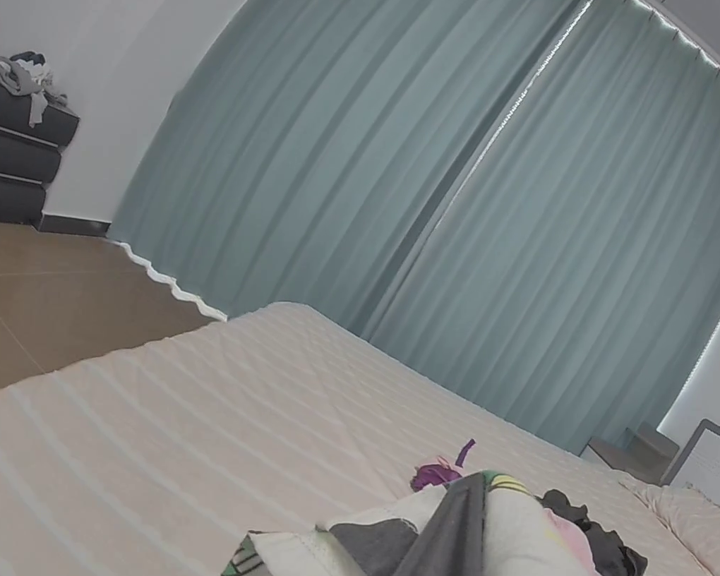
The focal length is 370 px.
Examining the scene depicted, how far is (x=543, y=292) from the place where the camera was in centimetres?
160.1

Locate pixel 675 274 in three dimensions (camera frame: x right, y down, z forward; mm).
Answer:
(1646, -82, 1447)

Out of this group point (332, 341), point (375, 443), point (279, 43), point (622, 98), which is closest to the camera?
point (375, 443)

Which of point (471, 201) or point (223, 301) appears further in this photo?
point (223, 301)

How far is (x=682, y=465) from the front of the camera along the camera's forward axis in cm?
118.5

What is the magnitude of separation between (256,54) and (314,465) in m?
2.003

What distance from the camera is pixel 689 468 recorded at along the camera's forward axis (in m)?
1.140

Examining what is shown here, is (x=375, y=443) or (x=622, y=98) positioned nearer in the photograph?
(x=375, y=443)

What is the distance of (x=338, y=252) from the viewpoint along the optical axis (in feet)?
5.891

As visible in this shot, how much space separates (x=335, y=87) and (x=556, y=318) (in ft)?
5.253

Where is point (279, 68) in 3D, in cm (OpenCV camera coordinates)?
(-47.9, -112.1, 179.7)

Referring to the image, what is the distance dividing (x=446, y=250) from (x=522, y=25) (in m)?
1.281

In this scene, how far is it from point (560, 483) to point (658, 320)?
120.1 centimetres

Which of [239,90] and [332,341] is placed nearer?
[332,341]

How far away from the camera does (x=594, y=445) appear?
1581mm

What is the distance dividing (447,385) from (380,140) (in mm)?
1233

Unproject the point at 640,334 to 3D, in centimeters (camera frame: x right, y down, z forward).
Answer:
(143.6, 25.0, 151.1)

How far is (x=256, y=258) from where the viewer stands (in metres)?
1.892

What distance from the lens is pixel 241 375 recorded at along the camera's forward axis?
2.507 ft

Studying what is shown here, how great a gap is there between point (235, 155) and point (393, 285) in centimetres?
105.9

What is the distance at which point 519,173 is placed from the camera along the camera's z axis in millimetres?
1585

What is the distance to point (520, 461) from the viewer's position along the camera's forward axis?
0.982m

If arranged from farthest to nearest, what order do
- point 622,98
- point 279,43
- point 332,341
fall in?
point 279,43
point 622,98
point 332,341
